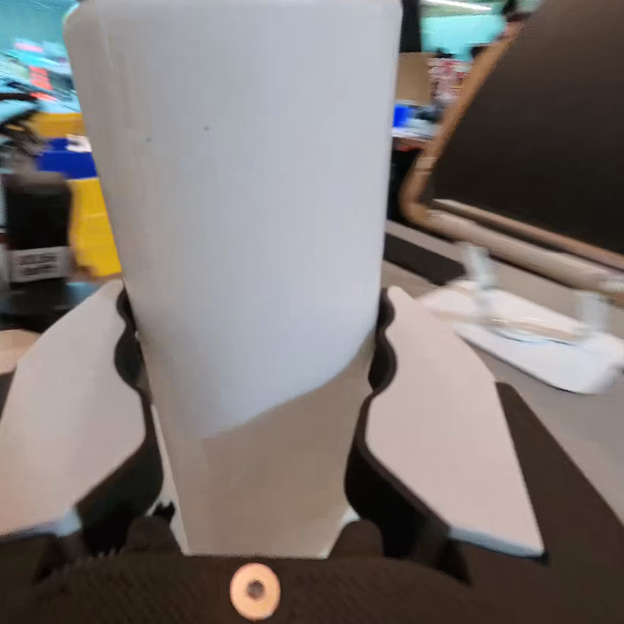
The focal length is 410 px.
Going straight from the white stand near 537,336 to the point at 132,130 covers 23.2 in.
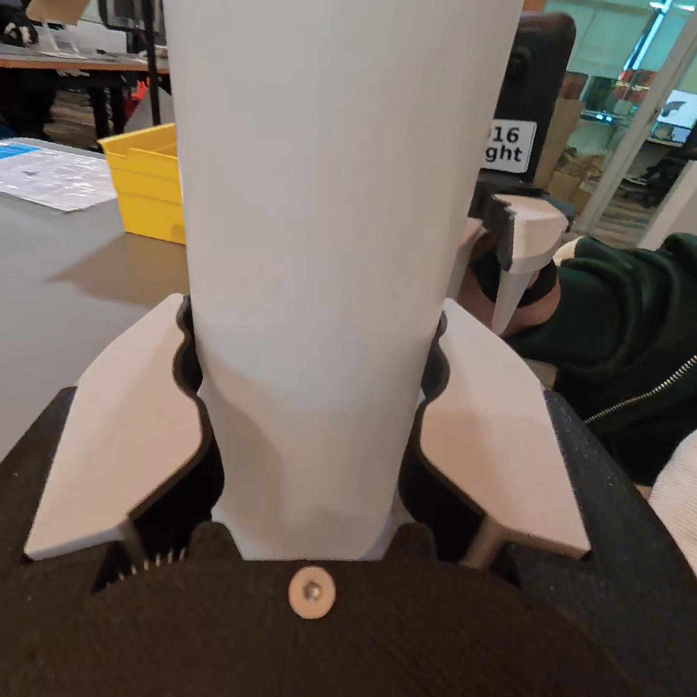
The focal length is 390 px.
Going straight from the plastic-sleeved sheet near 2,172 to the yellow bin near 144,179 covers 12.2 in.
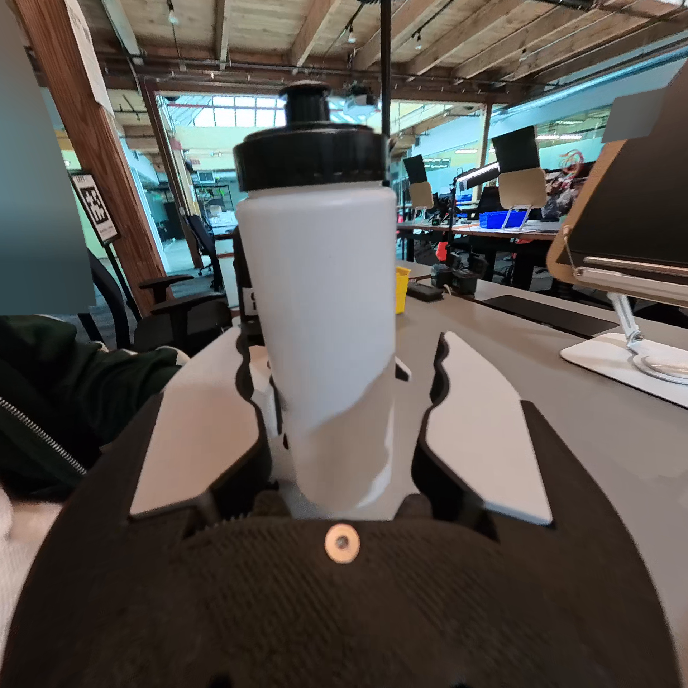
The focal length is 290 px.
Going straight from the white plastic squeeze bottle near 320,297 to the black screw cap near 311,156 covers 2.0 in.
